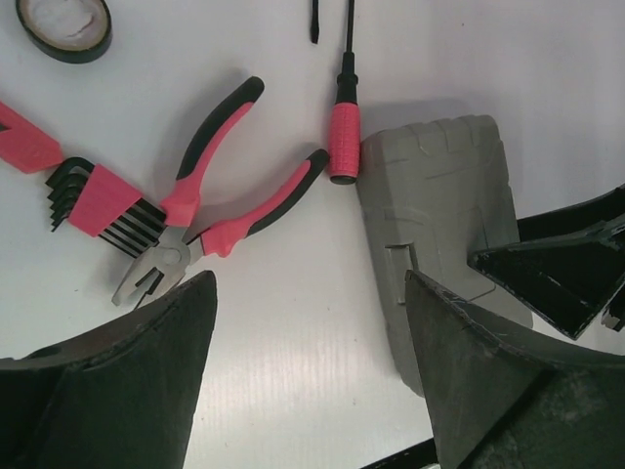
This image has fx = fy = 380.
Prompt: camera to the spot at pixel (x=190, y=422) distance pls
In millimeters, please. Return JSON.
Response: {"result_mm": 119}

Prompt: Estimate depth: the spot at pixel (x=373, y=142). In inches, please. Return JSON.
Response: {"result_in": 9.9}

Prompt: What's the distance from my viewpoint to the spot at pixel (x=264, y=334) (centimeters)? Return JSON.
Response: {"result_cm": 25.4}

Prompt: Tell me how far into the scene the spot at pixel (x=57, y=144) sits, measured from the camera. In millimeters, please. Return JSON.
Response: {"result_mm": 196}

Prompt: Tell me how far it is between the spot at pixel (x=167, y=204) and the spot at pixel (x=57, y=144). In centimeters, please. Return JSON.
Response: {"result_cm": 6.3}

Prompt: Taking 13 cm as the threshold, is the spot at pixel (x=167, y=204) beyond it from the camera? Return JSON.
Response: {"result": true}

